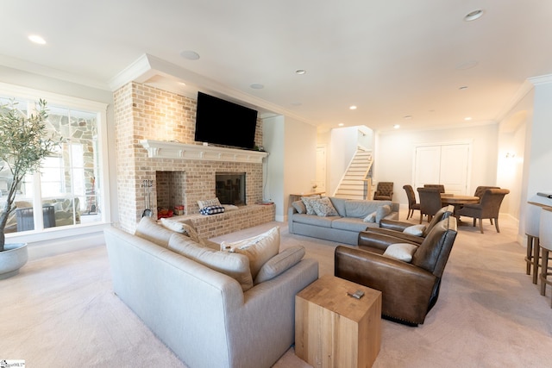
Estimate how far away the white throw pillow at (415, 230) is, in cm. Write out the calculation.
Edge pixels: (404, 229), (423, 231)
True size ≈ 23.9 cm
Apparent size = √((423 - 404)² + (231 - 229)²) = 19 px
Focal length ≈ 230 px
Distance = focal length · true size / apparent size = 230 · 23.9 / 19 = 289.3 cm
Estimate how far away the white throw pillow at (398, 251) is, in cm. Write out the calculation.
Edge pixels: (387, 247), (413, 254)
True size ≈ 25.7 cm
Apparent size = √((413 - 387)² + (254 - 247)²) = 27 px
Distance = focal length · true size / apparent size = 230 · 25.7 / 27 = 218.9 cm
